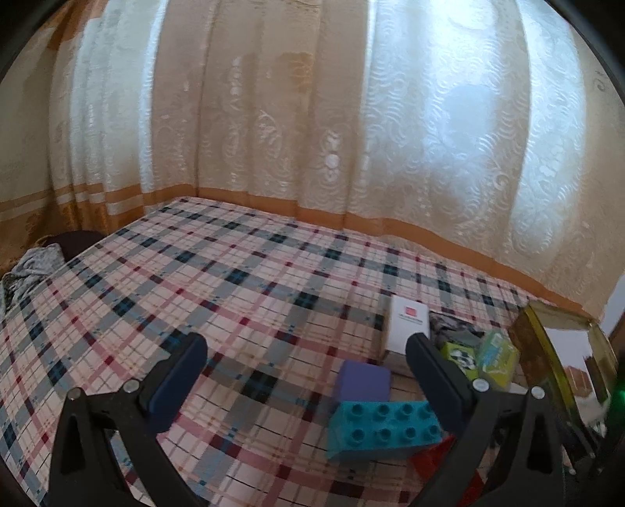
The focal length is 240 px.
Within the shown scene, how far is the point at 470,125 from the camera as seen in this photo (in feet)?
0.796

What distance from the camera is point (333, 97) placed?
272 millimetres

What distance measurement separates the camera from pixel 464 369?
149 mm

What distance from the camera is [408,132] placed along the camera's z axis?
0.286 m

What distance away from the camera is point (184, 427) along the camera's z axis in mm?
119

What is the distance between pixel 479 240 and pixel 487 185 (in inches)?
3.75

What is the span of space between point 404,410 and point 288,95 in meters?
0.407

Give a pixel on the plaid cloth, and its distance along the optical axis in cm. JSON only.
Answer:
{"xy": [219, 289], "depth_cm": 24.1}

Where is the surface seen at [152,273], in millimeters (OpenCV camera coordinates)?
(-182, 8, 243)

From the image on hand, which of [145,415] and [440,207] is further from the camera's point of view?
[440,207]

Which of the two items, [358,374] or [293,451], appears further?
[358,374]

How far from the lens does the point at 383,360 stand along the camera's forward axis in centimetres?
17.2

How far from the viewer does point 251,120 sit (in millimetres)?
335

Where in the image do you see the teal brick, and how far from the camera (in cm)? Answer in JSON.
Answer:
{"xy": [385, 429], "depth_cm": 10.2}

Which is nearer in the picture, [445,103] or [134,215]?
[445,103]

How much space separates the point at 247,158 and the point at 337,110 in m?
0.177

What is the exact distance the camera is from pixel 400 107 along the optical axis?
0.847 feet

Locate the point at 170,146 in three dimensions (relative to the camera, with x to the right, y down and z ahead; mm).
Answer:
(-275, -245, 384)

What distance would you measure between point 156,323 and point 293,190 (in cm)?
29.7
